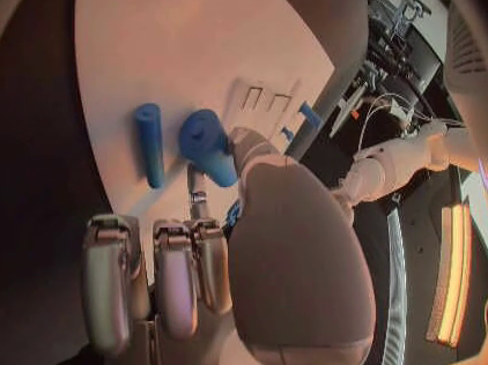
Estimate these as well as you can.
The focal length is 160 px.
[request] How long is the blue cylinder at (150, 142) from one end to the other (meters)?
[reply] 0.048 meters
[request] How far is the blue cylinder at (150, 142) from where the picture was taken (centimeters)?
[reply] 7.9 centimeters
